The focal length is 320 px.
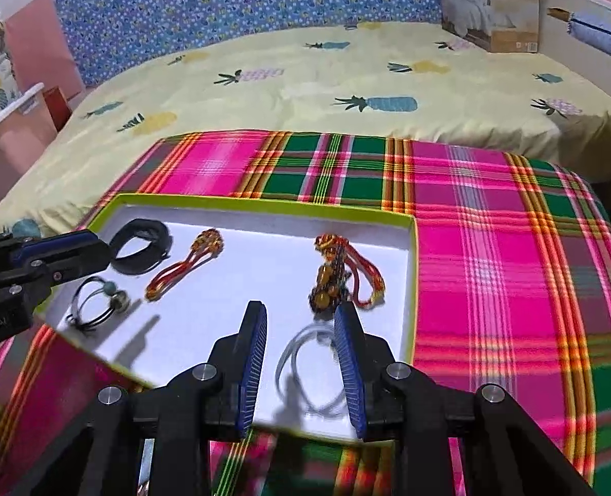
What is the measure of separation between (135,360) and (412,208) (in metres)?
0.254

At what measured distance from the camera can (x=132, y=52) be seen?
1.044m

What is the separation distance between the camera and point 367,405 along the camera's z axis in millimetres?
72

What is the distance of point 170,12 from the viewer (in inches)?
37.89

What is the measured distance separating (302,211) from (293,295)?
0.211ft

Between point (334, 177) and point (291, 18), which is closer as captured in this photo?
point (334, 177)

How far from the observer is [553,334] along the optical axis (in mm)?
167

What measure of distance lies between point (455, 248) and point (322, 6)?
1322 millimetres

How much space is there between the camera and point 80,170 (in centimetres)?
53.3

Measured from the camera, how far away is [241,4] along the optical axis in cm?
100.3

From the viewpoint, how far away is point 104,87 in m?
1.003

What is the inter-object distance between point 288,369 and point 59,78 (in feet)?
5.318

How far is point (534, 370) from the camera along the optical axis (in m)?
0.155

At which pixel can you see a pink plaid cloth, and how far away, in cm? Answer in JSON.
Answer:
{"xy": [506, 248], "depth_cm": 22.3}

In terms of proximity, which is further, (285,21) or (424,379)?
(285,21)

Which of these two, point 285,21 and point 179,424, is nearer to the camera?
point 179,424

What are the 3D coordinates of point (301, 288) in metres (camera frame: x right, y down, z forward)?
(-0.003, 0.028, 0.222)

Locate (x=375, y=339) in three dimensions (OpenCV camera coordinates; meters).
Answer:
(0.023, 0.030, 0.100)
